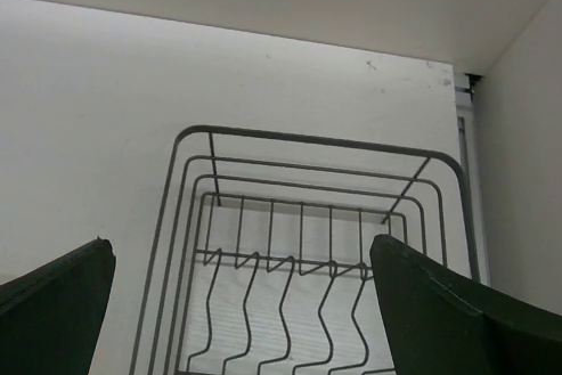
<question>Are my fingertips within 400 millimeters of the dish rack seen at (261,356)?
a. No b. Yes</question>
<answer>b. Yes</answer>
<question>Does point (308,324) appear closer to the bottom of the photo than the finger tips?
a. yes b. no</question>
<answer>a. yes</answer>
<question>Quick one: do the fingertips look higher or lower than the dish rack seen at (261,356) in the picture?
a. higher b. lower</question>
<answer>a. higher</answer>
